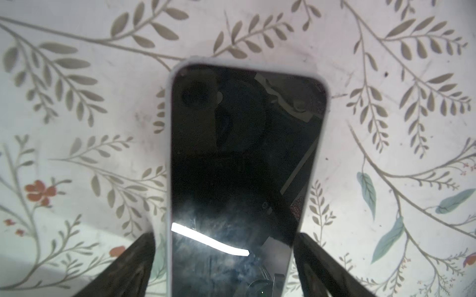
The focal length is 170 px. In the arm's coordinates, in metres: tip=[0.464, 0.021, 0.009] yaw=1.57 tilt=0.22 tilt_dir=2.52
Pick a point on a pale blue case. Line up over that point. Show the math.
Pale blue case: pixel (245, 154)
Going straight down, the gripper lands at: (226, 237)
Gap right in the image ≈ 0.010 m
Gap up in the image ≈ 0.048 m
Image right, in the arm's axes = (cos(yaw), sin(yaw)) = (cos(1.57), sin(1.57)) = (0.001, 1.000)
Image up, in the arm's axes = (-sin(yaw), cos(yaw)) = (-1.000, 0.001)
Move = gap right × image right + gap up × image up = 0.010 × (0.001, 1.000) + 0.048 × (-1.000, 0.001) = (-0.048, 0.010) m
New position = tip + move = (0.464, 0.021) + (-0.048, 0.010) = (0.416, 0.031) m
Length of the move = √((-0.048)² + 0.010²) = 0.049 m
Already lined up (within 0.02 m)? 0.049 ≥ 0.02, so no
